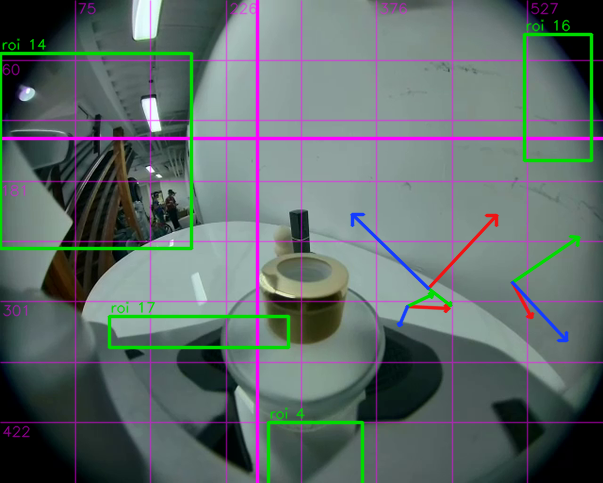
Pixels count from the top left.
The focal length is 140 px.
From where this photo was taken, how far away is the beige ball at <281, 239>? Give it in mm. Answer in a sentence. I'd estimate 244 millimeters.
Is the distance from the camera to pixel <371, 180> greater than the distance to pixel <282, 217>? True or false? false
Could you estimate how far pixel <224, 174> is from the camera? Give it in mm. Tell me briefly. 772 millimeters.
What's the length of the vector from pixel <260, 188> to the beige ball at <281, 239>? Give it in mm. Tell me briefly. Somewhere around 340 millimeters.
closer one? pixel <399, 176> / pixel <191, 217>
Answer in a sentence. Pixel <399, 176> is closer.
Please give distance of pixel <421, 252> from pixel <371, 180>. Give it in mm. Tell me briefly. Just about 147 millimeters.
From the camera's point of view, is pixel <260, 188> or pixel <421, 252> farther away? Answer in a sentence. Pixel <260, 188> is the more distant one.
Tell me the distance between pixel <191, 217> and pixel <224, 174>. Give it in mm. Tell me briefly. roughly 5265 millimeters
